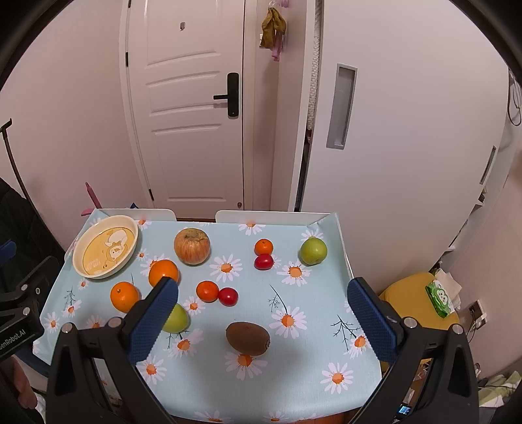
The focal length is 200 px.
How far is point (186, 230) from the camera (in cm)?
36.6
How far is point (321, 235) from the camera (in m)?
0.436
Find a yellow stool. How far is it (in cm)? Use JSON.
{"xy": [418, 294], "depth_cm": 64.5}
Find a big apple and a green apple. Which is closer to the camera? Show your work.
Big apple: pixel (191, 245), depth ≈ 34.0 cm
Green apple: pixel (178, 318), depth ≈ 25.3 cm
Compare the depths: 25.3 < 34.0
Closer: green apple
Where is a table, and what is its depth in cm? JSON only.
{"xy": [294, 375], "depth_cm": 22.7}
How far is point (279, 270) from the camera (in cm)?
37.7
